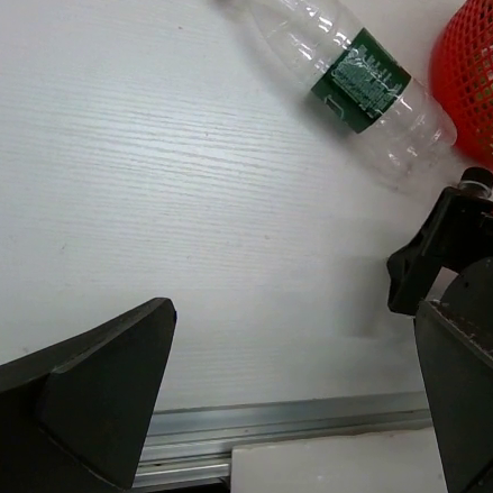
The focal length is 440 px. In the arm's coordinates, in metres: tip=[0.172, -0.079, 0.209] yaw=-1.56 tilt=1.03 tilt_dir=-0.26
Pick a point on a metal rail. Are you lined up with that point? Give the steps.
Metal rail: pixel (283, 419)
Spot straight below the gripper: (196, 303)
Error right in the image: about 0.071 m
Error up in the image: about -0.094 m
Image right, in the arm's axes = (cos(yaw), sin(yaw)) = (cos(-1.56), sin(-1.56)) = (0.011, -1.000)
Image up, in the arm's axes = (-sin(yaw), cos(yaw)) = (1.000, 0.011)
Move = error right * image right + error up * image up = 0.071 * (0.011, -1.000) + (-0.094) * (1.000, 0.011) = (-0.093, -0.072) m
Goal = tip + move = (0.172, -0.079) + (-0.093, -0.072) = (0.079, -0.151) m
Distance to move = sqrt((-0.093)^2 + (-0.072)^2) = 0.118 m
Lined up (within 0.02 m)? 0.118 >= 0.02, so no
